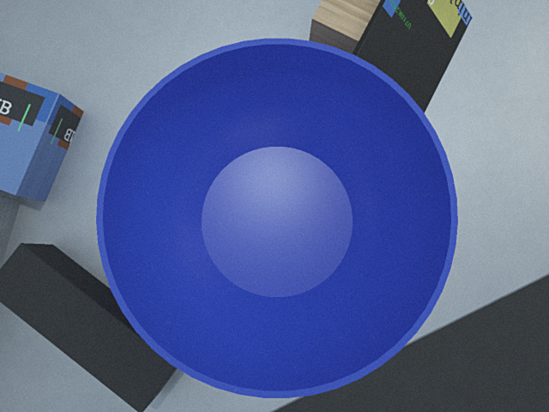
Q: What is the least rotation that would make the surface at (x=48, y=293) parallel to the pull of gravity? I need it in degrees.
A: Roughly 90 degrees.
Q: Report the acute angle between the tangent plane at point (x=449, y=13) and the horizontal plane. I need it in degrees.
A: Roughly 39 degrees.
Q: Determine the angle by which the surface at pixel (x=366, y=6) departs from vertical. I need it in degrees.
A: Roughly 90 degrees.
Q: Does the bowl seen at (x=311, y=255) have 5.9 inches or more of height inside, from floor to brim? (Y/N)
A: N.
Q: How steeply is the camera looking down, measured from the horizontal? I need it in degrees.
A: Roughly 83 degrees.
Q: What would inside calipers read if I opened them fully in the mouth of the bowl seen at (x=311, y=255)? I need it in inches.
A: Roughly 9.5 inches.
